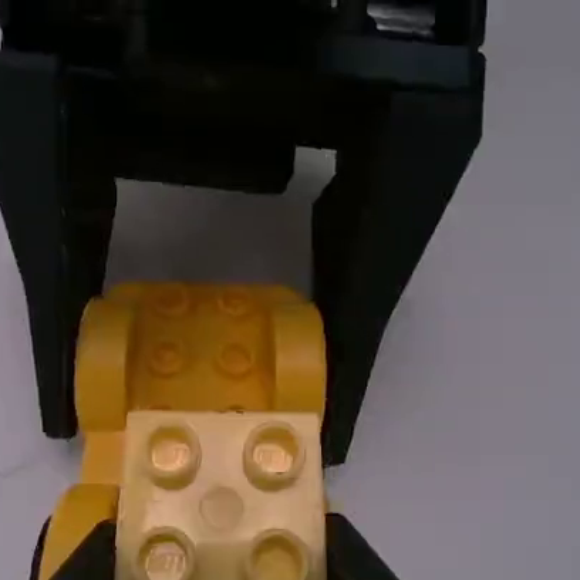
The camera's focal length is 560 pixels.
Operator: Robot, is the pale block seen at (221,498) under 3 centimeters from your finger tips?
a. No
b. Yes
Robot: b. Yes
